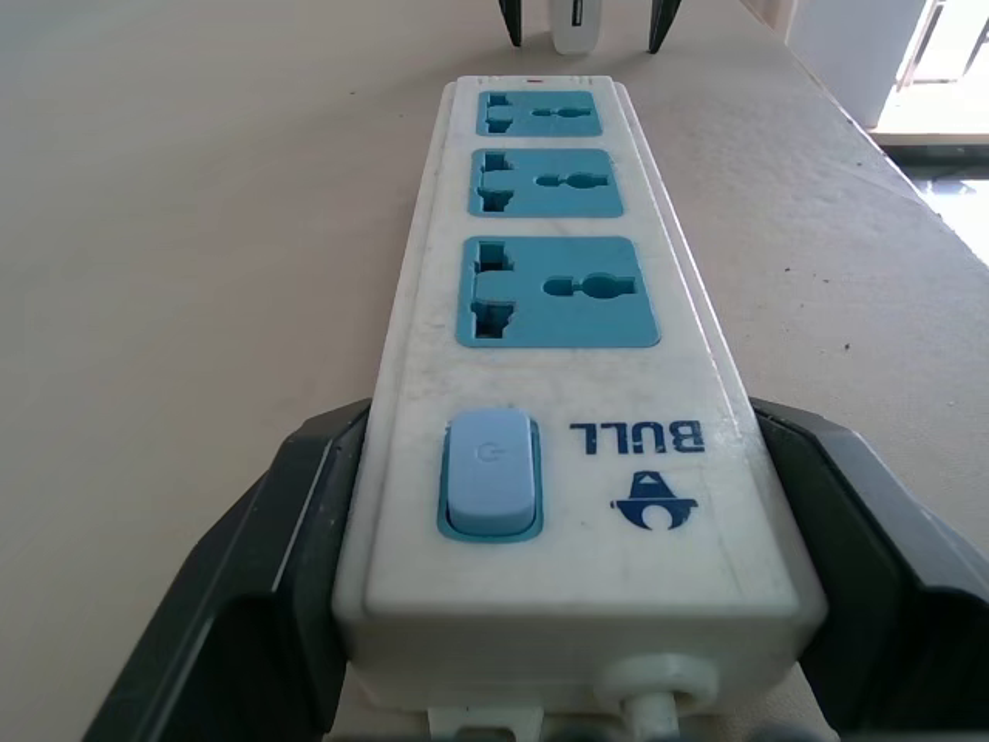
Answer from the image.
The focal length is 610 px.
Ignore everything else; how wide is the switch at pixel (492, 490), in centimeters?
1.1 cm

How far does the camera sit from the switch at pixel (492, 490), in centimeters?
7.3 cm

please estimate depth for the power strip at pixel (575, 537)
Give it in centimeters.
7.1 cm

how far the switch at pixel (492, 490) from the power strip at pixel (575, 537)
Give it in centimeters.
1.1 cm

